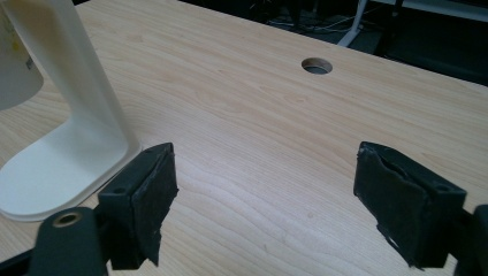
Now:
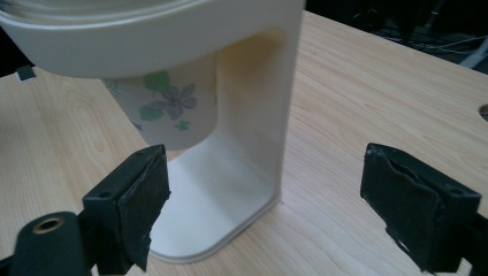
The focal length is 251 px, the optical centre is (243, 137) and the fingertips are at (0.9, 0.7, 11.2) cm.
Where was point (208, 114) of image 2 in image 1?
[26, 74]
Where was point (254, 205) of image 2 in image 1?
[112, 158]
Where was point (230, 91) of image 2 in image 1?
[48, 57]
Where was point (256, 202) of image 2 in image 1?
[113, 157]
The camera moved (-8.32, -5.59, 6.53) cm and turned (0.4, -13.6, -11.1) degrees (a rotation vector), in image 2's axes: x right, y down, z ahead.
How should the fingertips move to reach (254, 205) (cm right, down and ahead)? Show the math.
Match in image 1: (112, 158)
Lens distortion: small
With the camera's turn undone = (112, 158) rotated by (-0.4, 13.6, 11.1) degrees = (179, 140)
Shift in x = 179 − 254 = -75 px
Pixels from centre = 179 − 243 = -64 px
Depth = (focal length × move right − pixels from centre × move ahead) / shift = (251 × (-8.32) − (-64) × 6.53) / (-75) = (-2088.32 − (-417.92)) / (-75) = -1670.4 / (-75) = 22.3 cm
Right of the camera = (x − centre x) × depth / focal length = (254 − 243) × 22.3 / 251 = 1.0 cm
Down from the camera = (y − centre y) × depth / focal length = (205 − 137) × 22.3 / 251 = 6.0 cm
From the fingertips = (right, down, depth) − fingertips = (1.0, 6.0, 22.3) − (0.9, 0.7, 11.2) = (0.1, 5.3, 11.1) cm
If I closed now, would that point be between the fingertips? no
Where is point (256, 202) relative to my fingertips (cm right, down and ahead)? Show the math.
Match in image 1: (113, 157)
Lens distortion: small
With the camera's turn undone = (113, 157) rotated by (-0.4, 13.6, 11.1) degrees = (180, 139)
Shift in x = 180 − 256 = -76 px
Pixels from centre = 180 − 243 = -63 px
Depth = (focal length × move right − pixels from centre × move ahead) / shift = (251 × (-8.32) − (-63) × 6.53) / (-76) = (-2088.32 − (-411.39)) / (-76) = -1676.93 / (-76) = 22.1 cm
Right of the camera = (x − centre x) × depth / focal length = (256 − 243) × 22.1 / 251 = 1.1 cm
Down from the camera = (y − centre y) × depth / focal length = (202 − 137) × 22.1 / 251 = 5.7 cm
From the fingertips = (right, down, depth) − fingertips = (1.1, 5.7, 22.1) − (0.9, 0.7, 11.2) = (0.2, 5.0, 10.9) cm
If I closed now, would that point be between the fingertips? no
